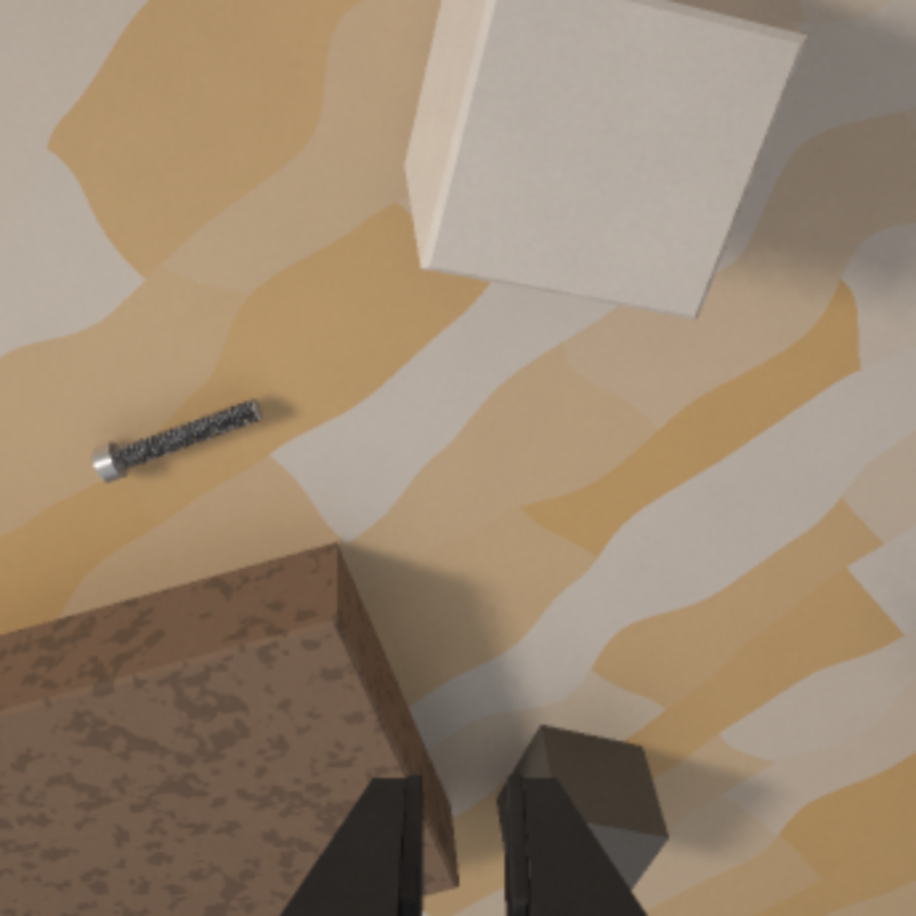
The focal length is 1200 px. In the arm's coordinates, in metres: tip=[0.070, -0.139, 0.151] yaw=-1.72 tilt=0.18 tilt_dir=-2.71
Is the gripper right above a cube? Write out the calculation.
Cube: at (590, 112)
Going straight down, the gripper lands at: (417, 438)
Offset right in the picture ≈ 0.019 m
Offset up in the picture ≈ 0.069 m
Picture right, in the arm's axes = (cos(yaw), sin(yaw)) = (cos(-1.72), sin(-1.72)) = (-0.149, -0.989)
Picture up, in the arm's axes = (-sin(yaw), cos(yaw)) = (0.989, -0.149)
Move = offset right × picture right + offset up × picture up = 0.019 × (-0.149, -0.989) + 0.069 × (0.989, -0.149) = (0.065, -0.029) m
Goal = tip + move = (0.070, -0.139) + (0.065, -0.029) = (0.135, -0.168) m
Distance to move = √(0.065² + (-0.029)²) = 0.071 m
Lined up (within 0.02 m)? 0.071 ≥ 0.02, so no
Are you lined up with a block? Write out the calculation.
Block: at (601, 792)
Going straight down, the gripper lands at: (417, 438)
Offset right in the picture ≈ 0.034 m
Offset up in the picture ≈ -0.076 m
Picture right, in the arm's axes = (cos(yaw), sin(yaw)) = (cos(-1.72), sin(-1.72)) = (-0.149, -0.989)
Picture up, in the arm's axes = (-sin(yaw), cos(yaw)) = (0.989, -0.149)
Move = offset right × picture right + offset up × picture up = 0.034 × (-0.149, -0.989) + (-0.076) × (0.989, -0.149) = (-0.080, -0.022) m
Goal = tip + move = (0.070, -0.139) + (-0.080, -0.022) = (-0.010, -0.161) m
Distance to move = √((-0.080)² + (-0.022)²) = 0.083 m
Lined up (within 0.02 m)? 0.083 ≥ 0.02, so no
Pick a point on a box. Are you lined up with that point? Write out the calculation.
Box: at (54, 792)
Going straight down, the gripper lands at: (417, 438)
Offset right in the picture ≈ -0.067 m
Offset up in the picture ≈ -0.056 m
Picture right, in the arm's axes = (cos(yaw), sin(yaw)) = (cos(-1.72), sin(-1.72)) = (-0.149, -0.989)
Picture up, in the arm's axes = (-sin(yaw), cos(yaw)) = (0.989, -0.149)
Move = offset right × picture right + offset up × picture up = -0.067 × (-0.149, -0.989) + (-0.056) × (0.989, -0.149) = (-0.045, 0.075) m
Goal = tip + move = (0.070, -0.139) + (-0.045, 0.075) = (0.025, -0.064) m
Distance to move = √((-0.045)² + 0.075²) = 0.087 m
Lined up (within 0.02 m)? 0.087 ≥ 0.02, so no
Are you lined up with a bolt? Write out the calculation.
Bolt: at (171, 439)
Going straight down, the gripper lands at: (417, 438)
Offset right in the picture ≈ -0.040 m
Offset up in the picture ≈ 0.006 m
Picture right, in the arm's axes = (cos(yaw), sin(yaw)) = (cos(-1.72), sin(-1.72)) = (-0.149, -0.989)
Picture up, in the arm's axes = (-sin(yaw), cos(yaw)) = (0.989, -0.149)
Move = offset right × picture right + offset up × picture up = -0.040 × (-0.149, -0.989) + 0.006 × (0.989, -0.149) = (0.012, 0.039) m
Goal = tip + move = (0.070, -0.139) + (0.012, 0.039) = (0.082, -0.100) m
Distance to move = √(0.012² + 0.039²) = 0.041 m
Lined up (within 0.02 m)? 0.041 ≥ 0.02, so no
